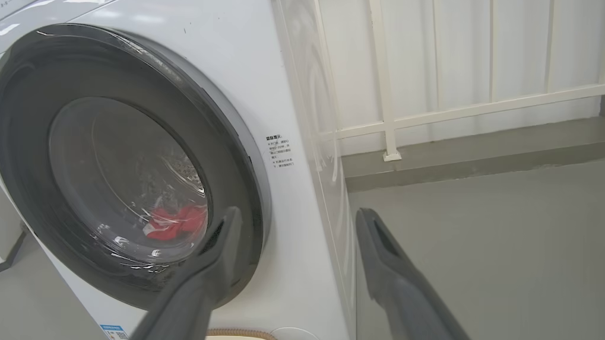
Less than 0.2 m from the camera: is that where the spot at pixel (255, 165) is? no
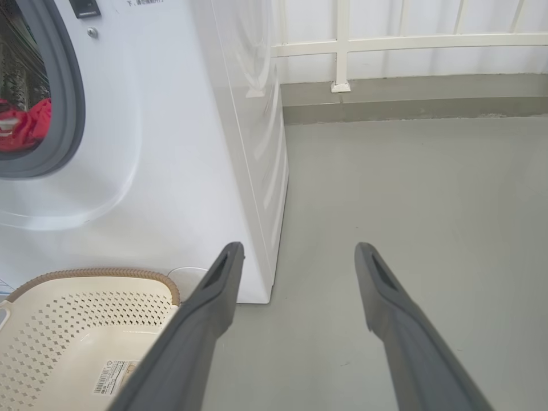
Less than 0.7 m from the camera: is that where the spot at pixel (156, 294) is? yes
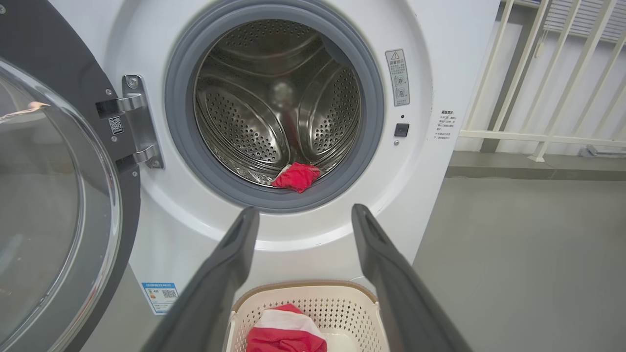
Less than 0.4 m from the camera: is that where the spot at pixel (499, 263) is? no
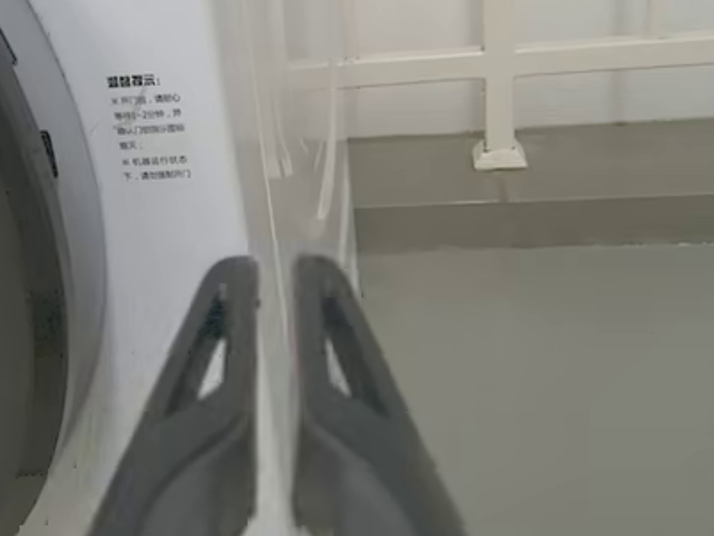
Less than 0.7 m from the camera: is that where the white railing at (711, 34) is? no
